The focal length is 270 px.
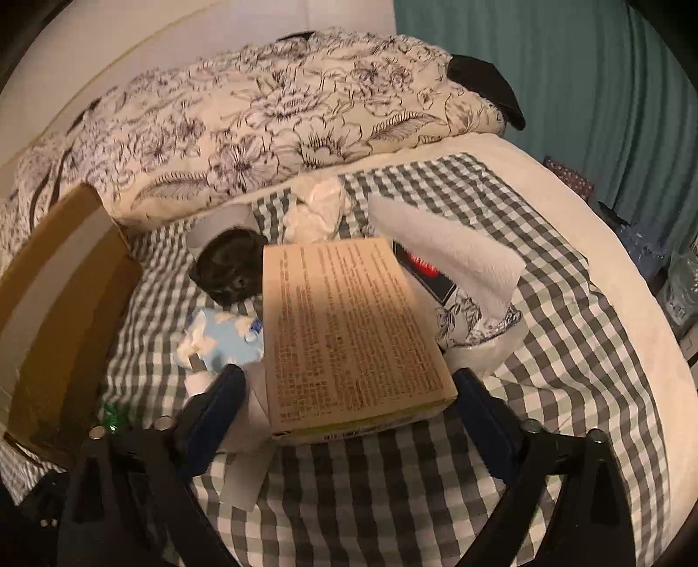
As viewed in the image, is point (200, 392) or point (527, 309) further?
point (527, 309)

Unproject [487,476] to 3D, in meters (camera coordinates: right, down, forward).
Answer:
(0.072, 0.096, 0.102)

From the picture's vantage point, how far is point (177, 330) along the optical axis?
0.661ft

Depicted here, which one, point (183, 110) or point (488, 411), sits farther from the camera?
point (183, 110)

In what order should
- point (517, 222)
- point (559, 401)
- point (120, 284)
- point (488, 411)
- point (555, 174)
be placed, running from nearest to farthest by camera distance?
point (488, 411)
point (559, 401)
point (517, 222)
point (120, 284)
point (555, 174)

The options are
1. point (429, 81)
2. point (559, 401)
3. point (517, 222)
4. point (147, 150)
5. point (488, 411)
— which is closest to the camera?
point (488, 411)

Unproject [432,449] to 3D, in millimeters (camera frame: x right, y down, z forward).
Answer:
(44, 83, 121)

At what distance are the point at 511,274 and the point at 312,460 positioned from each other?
5.32 inches

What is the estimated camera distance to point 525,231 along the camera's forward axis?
0.191m

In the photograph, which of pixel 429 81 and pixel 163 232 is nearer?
pixel 163 232

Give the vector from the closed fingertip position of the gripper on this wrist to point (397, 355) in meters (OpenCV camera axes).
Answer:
(0.018, -0.011, -0.024)

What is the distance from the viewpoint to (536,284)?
15.7 cm

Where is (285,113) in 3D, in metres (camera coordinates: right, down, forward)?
(-0.091, -0.256, 0.315)

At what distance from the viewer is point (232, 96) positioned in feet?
1.013

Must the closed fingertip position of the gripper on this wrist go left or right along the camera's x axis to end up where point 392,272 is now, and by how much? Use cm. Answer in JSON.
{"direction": "right", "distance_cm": 2.1}

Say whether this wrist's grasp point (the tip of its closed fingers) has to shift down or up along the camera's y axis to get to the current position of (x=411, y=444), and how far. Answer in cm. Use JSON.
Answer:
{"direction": "down", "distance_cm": 4.5}

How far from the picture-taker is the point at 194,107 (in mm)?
299

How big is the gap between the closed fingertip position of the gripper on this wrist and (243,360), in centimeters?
7.7

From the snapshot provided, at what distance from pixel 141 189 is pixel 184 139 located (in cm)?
9.7

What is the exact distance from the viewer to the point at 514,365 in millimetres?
136

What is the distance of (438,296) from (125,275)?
1.070 ft

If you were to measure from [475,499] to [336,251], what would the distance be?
0.507 ft

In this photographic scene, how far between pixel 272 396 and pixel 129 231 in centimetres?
40.4

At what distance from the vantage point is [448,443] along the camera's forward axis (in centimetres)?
12.0

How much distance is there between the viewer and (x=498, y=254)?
0.100 m

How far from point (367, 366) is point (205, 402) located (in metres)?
0.061

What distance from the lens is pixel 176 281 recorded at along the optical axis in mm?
245
